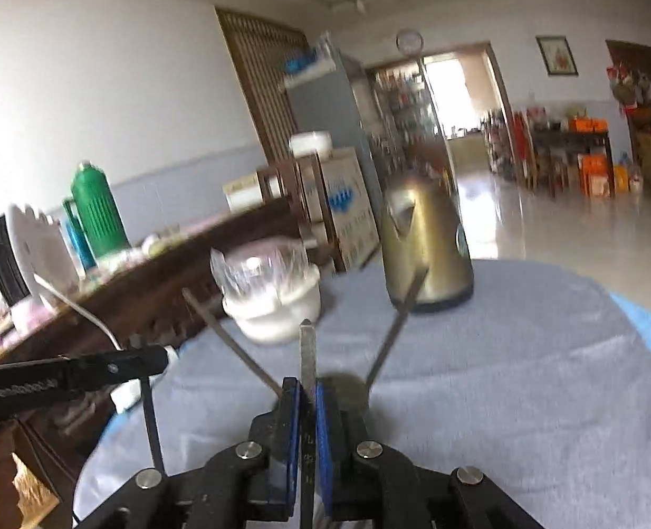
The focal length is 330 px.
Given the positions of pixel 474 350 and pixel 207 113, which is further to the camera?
pixel 207 113

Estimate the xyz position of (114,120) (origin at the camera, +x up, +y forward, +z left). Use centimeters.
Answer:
(92.2, 152.7, 124.8)

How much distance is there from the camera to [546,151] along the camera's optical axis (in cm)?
323.9

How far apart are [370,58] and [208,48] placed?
8.194 ft

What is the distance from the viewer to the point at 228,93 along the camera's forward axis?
246.9cm

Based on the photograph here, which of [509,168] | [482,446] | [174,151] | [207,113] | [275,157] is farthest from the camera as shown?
[509,168]

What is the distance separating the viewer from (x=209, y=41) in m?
2.272

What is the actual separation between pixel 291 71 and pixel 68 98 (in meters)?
2.248

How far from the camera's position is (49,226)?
0.547 meters

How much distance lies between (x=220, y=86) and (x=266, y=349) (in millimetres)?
2619

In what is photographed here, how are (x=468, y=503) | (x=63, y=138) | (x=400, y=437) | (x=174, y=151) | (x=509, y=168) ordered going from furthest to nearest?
1. (x=509, y=168)
2. (x=174, y=151)
3. (x=63, y=138)
4. (x=400, y=437)
5. (x=468, y=503)

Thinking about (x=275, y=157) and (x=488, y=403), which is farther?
(x=275, y=157)

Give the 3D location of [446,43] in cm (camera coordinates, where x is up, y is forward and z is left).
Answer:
(302.1, 341.8, -165.3)

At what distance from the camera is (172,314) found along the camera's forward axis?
64.8 centimetres

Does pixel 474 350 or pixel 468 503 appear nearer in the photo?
pixel 468 503

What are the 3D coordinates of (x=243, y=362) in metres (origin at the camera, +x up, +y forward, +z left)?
(-0.162, 0.511, 0.135)

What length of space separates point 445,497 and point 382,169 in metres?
3.379

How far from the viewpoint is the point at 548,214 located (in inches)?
98.76

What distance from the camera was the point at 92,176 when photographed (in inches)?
31.73

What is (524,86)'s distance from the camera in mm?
3214

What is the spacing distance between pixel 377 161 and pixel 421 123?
1.527m

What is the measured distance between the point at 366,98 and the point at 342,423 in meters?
3.573

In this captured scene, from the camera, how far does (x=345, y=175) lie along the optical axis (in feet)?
8.068
